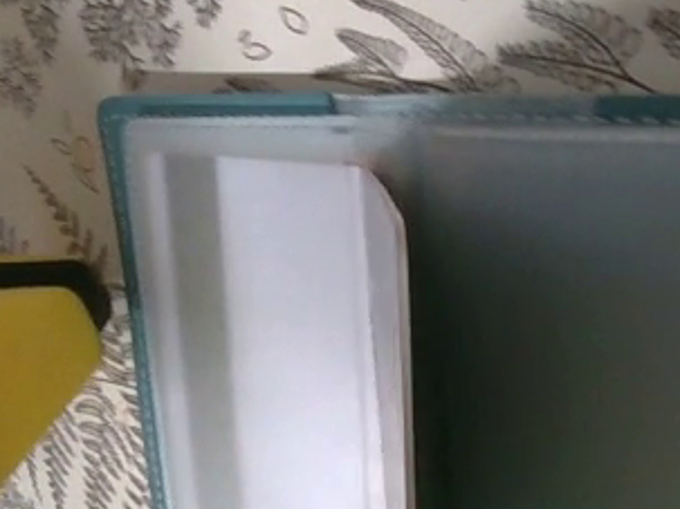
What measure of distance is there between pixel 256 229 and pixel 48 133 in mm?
77

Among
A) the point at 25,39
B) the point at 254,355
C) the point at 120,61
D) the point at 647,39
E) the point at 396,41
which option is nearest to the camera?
the point at 647,39

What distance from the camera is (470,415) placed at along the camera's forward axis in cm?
11.7

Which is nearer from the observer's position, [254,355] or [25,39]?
[254,355]

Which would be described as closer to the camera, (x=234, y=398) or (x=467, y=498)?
(x=467, y=498)

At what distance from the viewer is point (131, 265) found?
171 mm

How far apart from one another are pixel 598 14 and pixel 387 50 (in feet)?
0.107

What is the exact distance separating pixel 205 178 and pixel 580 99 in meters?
0.069

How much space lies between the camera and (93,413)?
21.2 centimetres

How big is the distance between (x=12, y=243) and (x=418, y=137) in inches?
5.55

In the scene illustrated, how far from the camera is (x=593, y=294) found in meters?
0.100

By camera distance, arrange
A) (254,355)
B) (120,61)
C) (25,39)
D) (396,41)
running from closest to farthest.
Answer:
(396,41) → (254,355) → (120,61) → (25,39)

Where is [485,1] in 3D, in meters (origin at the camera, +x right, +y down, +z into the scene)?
(0.018, -0.031, 0.108)

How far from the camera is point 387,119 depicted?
120mm

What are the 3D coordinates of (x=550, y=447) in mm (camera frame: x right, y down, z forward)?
(27, 24, 109)

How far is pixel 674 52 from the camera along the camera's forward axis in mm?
92

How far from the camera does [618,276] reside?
9.7 cm

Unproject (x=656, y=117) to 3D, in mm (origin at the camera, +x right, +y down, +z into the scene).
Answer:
(34, -15, 92)

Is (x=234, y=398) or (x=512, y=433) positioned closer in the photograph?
(x=512, y=433)

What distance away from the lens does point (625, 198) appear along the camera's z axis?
9.5 cm

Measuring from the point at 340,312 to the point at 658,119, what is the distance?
0.189 feet

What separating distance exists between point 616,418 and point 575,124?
3.5 centimetres

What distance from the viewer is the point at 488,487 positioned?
0.118m
